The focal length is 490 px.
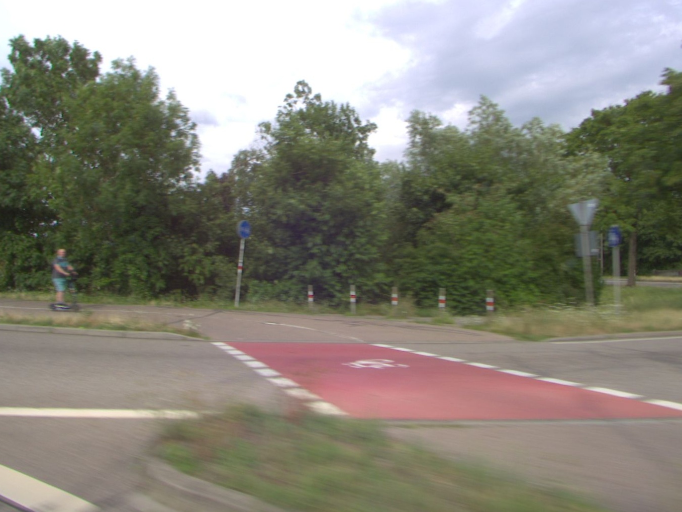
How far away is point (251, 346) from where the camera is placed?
378 inches

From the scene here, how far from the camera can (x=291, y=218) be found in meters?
16.7

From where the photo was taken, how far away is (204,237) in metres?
17.6

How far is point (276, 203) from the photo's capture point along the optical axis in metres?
16.8

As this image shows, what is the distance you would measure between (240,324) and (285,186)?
618cm

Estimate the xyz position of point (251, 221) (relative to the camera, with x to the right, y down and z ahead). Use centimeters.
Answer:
(-361, -136, 1967)

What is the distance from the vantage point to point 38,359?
761 centimetres

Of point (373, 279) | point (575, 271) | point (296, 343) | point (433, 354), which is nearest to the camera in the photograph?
point (433, 354)

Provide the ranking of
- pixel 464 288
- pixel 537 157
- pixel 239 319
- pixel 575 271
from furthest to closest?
pixel 537 157
pixel 575 271
pixel 464 288
pixel 239 319

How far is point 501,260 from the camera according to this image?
17.8m

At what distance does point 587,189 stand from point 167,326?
20367 mm

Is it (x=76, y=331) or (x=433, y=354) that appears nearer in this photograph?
(x=433, y=354)

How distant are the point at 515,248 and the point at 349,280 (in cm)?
612

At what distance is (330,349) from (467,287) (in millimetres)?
9366

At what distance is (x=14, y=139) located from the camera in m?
16.5

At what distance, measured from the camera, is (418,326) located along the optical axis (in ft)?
42.9

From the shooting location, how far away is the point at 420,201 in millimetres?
22092

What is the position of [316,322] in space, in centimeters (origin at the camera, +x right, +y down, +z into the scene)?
(-68, 174, 1355)

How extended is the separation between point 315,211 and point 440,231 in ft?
15.2

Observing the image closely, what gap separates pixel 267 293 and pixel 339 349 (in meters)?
7.89

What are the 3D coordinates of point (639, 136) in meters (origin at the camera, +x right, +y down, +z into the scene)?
(11.43, -4.43, 20.13)

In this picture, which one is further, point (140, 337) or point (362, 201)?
point (362, 201)

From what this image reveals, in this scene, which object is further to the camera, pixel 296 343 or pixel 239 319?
pixel 239 319
